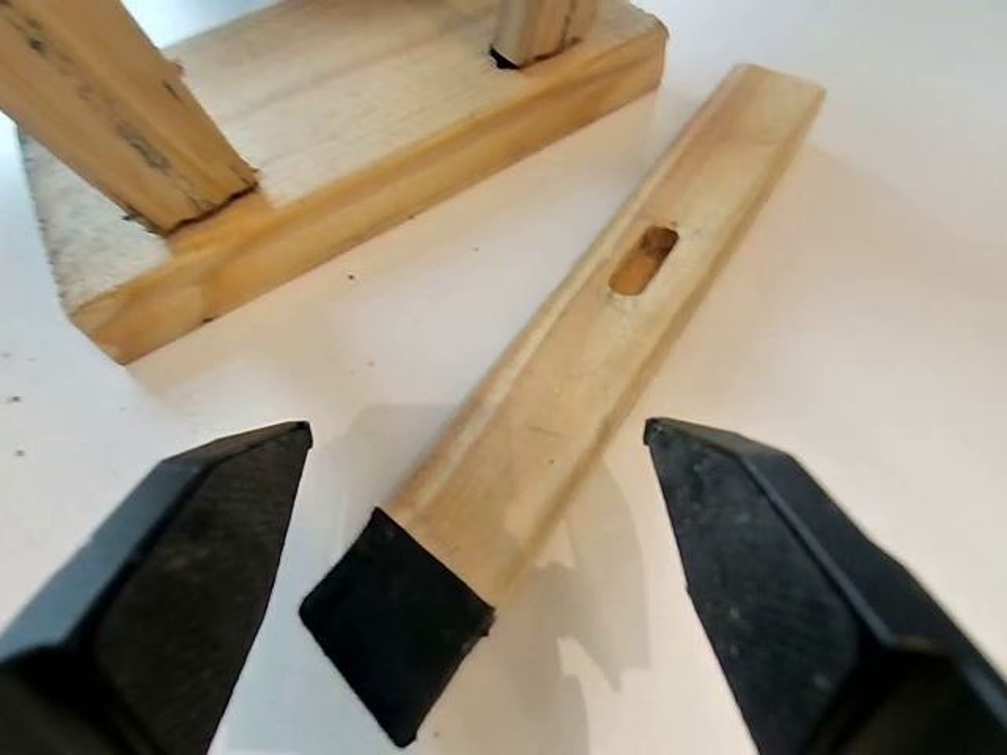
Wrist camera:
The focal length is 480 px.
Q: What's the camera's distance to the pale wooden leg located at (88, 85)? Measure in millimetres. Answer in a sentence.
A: The pale wooden leg located at (88, 85) is at a depth of 105 millimetres.
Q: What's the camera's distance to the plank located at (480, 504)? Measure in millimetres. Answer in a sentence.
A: The plank located at (480, 504) is at a depth of 110 millimetres.
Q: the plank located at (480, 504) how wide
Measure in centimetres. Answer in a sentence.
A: The real-world width of the plank located at (480, 504) is close to 3.5 centimetres.
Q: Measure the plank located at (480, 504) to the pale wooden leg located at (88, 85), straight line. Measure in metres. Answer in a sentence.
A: A string stretched from the plank located at (480, 504) to the pale wooden leg located at (88, 85) would measure 0.129 metres.
